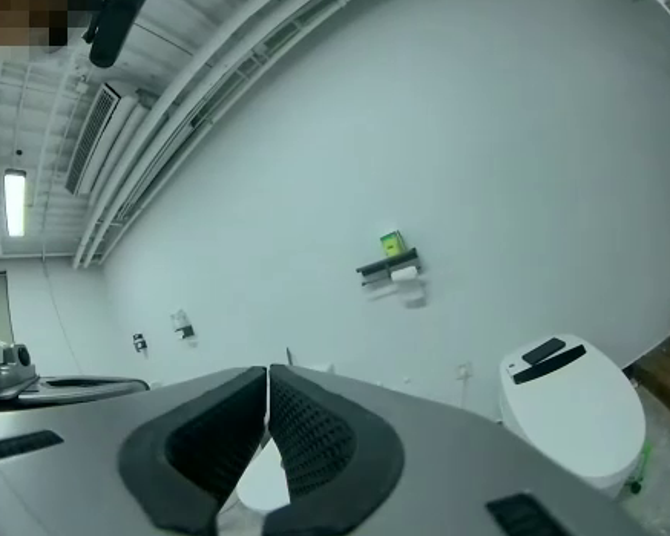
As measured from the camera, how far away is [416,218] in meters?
1.12

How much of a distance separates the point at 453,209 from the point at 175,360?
8.740ft

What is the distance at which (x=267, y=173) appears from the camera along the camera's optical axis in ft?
4.50

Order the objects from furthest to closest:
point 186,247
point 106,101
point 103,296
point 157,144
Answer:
point 103,296
point 186,247
point 157,144
point 106,101

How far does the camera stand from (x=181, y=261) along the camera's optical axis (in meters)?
1.76

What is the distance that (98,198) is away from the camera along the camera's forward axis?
4.829ft

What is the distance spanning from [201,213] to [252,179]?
1.899 ft

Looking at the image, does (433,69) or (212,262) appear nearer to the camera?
(433,69)

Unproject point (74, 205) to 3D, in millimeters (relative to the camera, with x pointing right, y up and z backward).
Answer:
(-3009, 720, -1572)

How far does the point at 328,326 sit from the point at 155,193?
6.742 ft

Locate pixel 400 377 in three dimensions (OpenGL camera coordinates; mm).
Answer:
(367, -577, -1216)

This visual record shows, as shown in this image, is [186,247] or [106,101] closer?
[106,101]

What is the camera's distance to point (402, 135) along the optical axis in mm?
1091

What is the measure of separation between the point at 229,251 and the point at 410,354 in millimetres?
1327

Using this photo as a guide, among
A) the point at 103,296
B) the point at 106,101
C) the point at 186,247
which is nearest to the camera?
the point at 106,101

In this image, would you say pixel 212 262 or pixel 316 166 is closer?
pixel 316 166

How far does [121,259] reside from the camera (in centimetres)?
227.8

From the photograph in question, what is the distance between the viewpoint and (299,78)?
1222 millimetres

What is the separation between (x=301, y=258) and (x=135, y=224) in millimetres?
2293

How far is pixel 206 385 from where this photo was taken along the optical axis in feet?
0.26

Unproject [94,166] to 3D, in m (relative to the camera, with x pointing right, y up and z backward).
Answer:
(-1.997, 0.882, -1.179)

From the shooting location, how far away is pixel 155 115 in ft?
3.48

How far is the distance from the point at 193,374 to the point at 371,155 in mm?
2345
